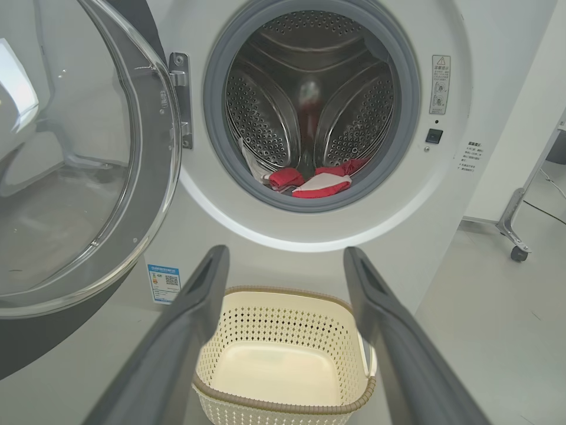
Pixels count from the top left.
- Distance of the spot at (519, 26) from the lens?
- 353 mm
- How much distance separates the camera from the spot at (191, 133)?
- 469 mm
- In this picture, how far from the camera is the spot at (492, 205)?
- 1128 mm
- What's the depth of the spot at (546, 388) in this frame?
- 582 mm
- How far is the spot at (394, 271) to the spot at (261, 280)?
- 261 mm
- How much distance separates the camera from the spot at (398, 271)?
- 547 mm
- Give me the depth of the spot at (261, 280).
- 580 mm
